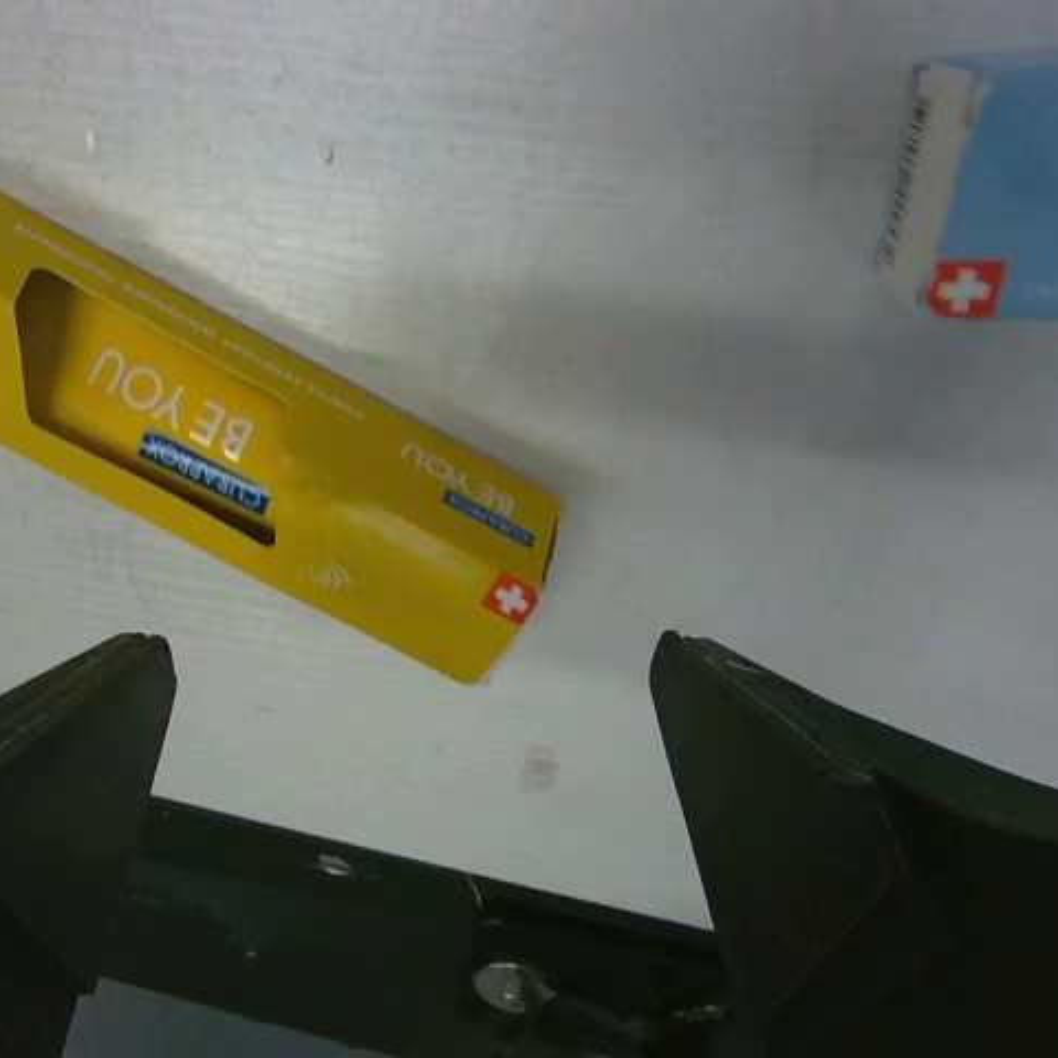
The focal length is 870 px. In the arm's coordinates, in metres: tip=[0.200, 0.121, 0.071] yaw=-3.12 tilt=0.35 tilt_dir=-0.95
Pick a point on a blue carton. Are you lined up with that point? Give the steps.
Blue carton: at (1003, 225)
Where the gripper would land: (439, 508)
Error right in the image ≈ 0.086 m
Error up in the image ≈ 0.065 m
Image right, in the arm's axes = (cos(yaw), sin(yaw)) = (cos(-3.12), sin(-3.12)) = (-1.000, -0.022)
Image up, in the arm's axes = (-sin(yaw), cos(yaw)) = (0.022, -1.000)
Move = error right × image right + error up × image up = 0.086 × (-1.000, -0.022) + 0.065 × (0.022, -1.000) = (-0.085, -0.067) m
New position = tip + move = (0.200, 0.121) + (-0.085, -0.067) = (0.115, 0.054) m
Length of the move = √((-0.085)² + (-0.067)²) = 0.108 m
Lined up (within 0.02 m)? 0.108 ≥ 0.02, so no
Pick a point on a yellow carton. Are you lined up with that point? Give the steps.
Yellow carton: at (5, 320)
Where the gripper would land: (439, 508)
Error right in the image ≈ -0.091 m
Error up in the image ≈ 0.034 m
Image right, in the arm's axes = (cos(yaw), sin(yaw)) = (cos(-3.12), sin(-3.12)) = (-1.000, -0.022)
Image up, in the arm's axes = (-sin(yaw), cos(yaw)) = (0.022, -1.000)
Move = error right × image right + error up × image up = -0.091 × (-1.000, -0.022) + 0.034 × (0.022, -1.000) = (0.092, -0.032) m
New position = tip + move = (0.200, 0.121) + (0.092, -0.032) = (0.292, 0.089) m
Length of the move = √(0.092² + (-0.032)²) = 0.097 m
Lined up (within 0.02 m)? 0.097 ≥ 0.02, so no
